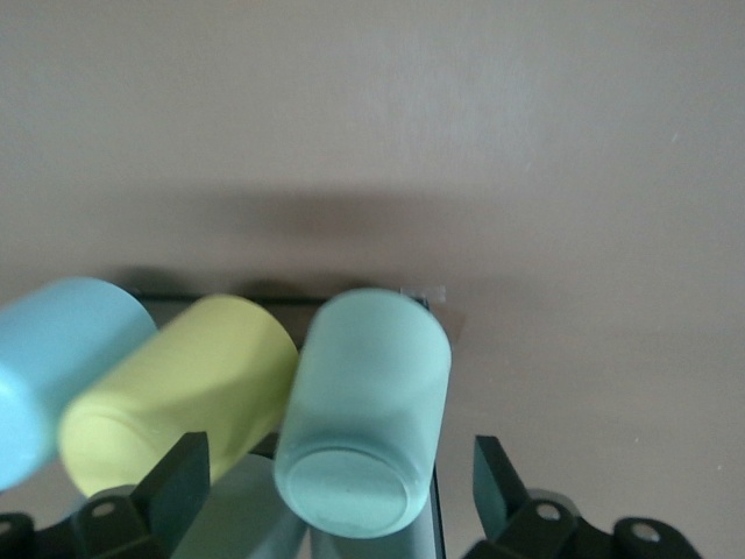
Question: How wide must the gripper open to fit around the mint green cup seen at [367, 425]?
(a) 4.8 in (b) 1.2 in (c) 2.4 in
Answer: (c)

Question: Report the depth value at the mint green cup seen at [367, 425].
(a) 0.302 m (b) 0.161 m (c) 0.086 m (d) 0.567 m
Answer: (b)

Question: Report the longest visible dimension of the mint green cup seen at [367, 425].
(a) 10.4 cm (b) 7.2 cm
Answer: (a)

